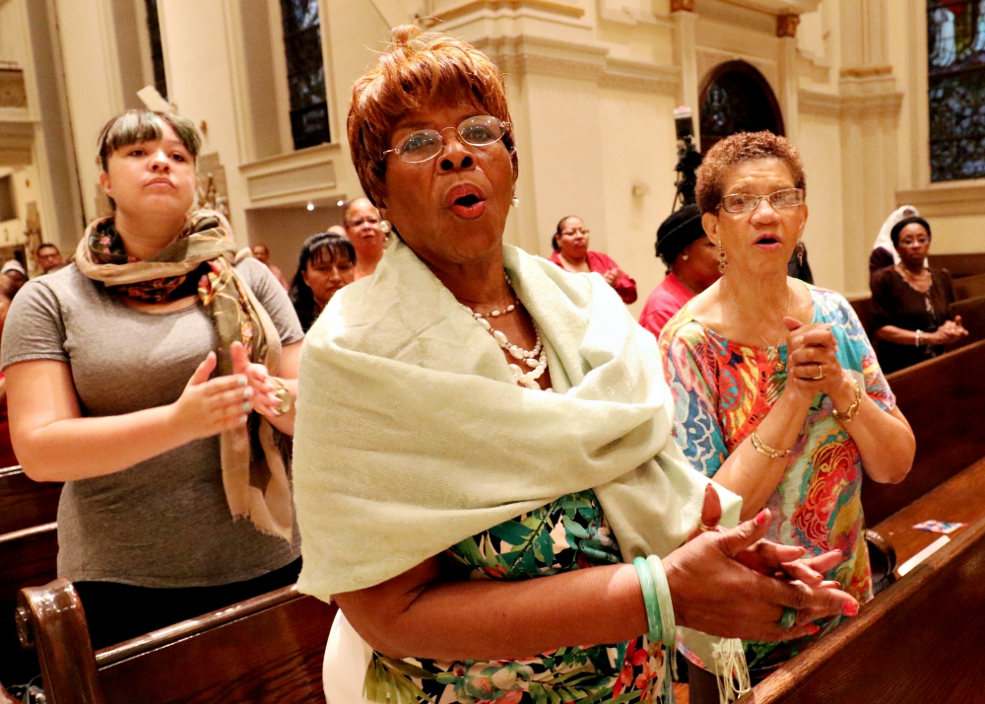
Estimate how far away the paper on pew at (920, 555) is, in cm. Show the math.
Edges: (897, 574), (947, 536)
Real size: about 19.0 cm
Apparent size = sqrt((947 - 897)^2 + (574 - 536)^2) = 63 px
Focal length: about 830 px
Depth = focal length * real size / apparent size = 830 * 19.0 / 63 = 250.3 cm
